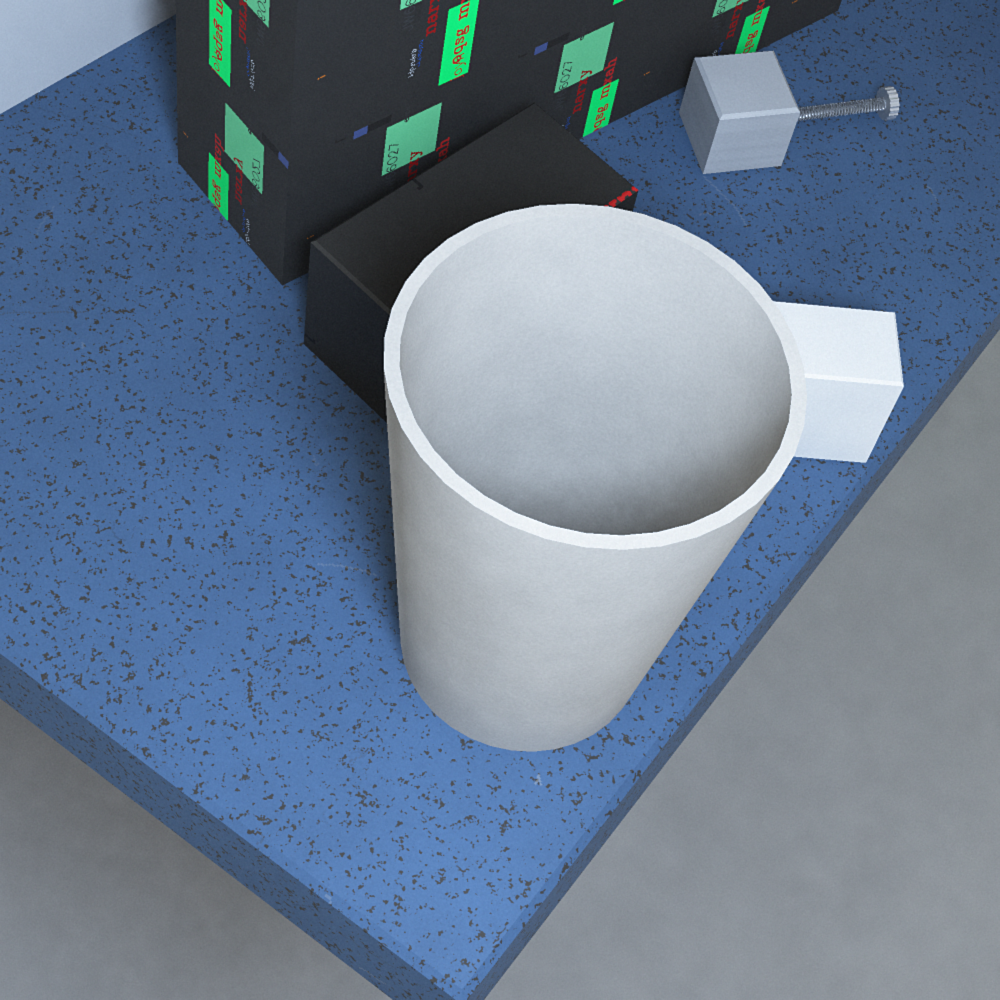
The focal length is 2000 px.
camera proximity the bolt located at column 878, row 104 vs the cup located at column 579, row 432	The cup
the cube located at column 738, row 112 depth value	54.4 cm
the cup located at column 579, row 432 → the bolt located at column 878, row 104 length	18.4 cm
